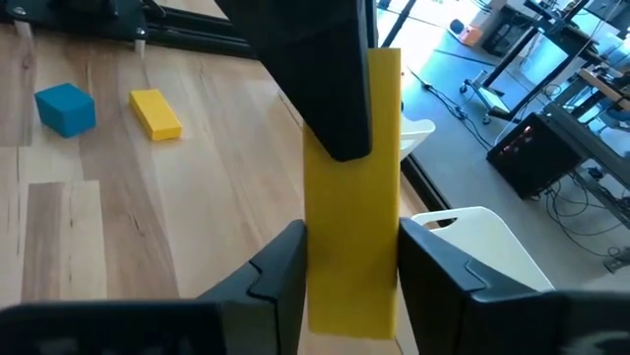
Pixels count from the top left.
The blue cube located at [64, 104] width in millimeters?
45

Is it the yellow block located at [350, 188] or the blue cube located at [64, 104] that's closer to the camera?
yellow block

Find the distance between the blue cube located at [64, 104] and the yellow block located at [350, 188]. I need it in millimeters.
291

